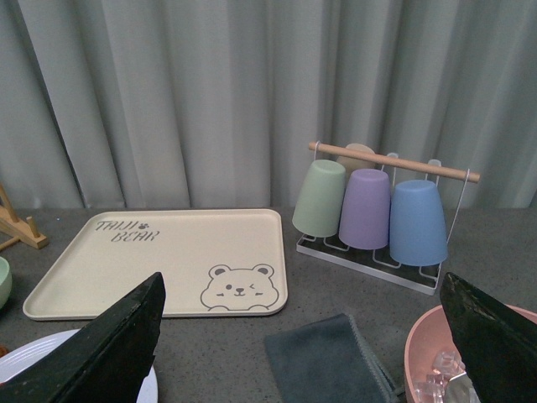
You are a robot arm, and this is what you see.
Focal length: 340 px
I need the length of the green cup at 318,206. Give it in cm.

At its longest, the green cup at 318,206 measures roughly 12.1 cm.

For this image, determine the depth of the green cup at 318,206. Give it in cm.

Seen from the camera, the green cup at 318,206 lies at a depth of 51.5 cm.

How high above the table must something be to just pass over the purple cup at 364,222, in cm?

The top of the purple cup at 364,222 is 16.3 cm above the table.

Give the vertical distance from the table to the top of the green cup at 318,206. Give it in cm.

The top of the green cup at 318,206 is 16.2 cm above the table.

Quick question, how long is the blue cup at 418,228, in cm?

End to end, the blue cup at 418,228 spans about 11.8 cm.

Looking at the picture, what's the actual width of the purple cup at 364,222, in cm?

The true width of the purple cup at 364,222 is 6.7 cm.

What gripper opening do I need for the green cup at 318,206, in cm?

A grasp on the green cup at 318,206 requires a jaw opening of about 6.7 cm.

